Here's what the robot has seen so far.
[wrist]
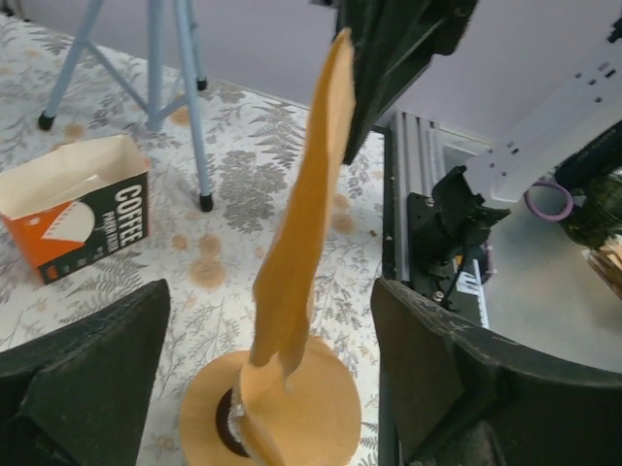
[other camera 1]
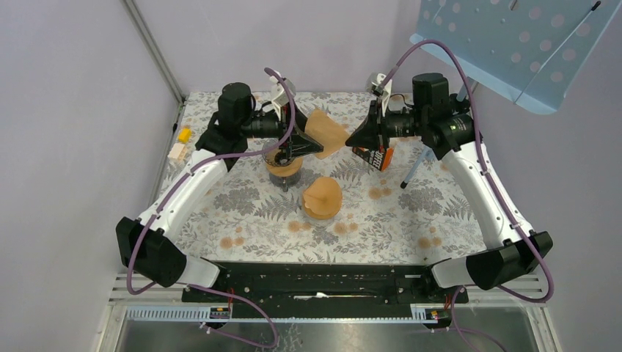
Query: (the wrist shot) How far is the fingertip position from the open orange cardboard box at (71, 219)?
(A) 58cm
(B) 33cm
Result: (B) 33cm
